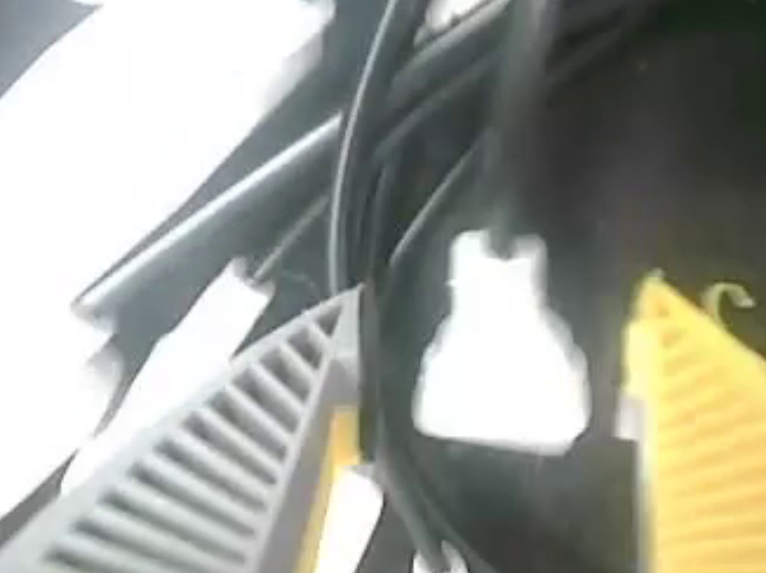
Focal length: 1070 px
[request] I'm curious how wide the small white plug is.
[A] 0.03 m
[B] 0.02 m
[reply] [B]
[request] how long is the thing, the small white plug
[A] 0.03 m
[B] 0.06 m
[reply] [A]
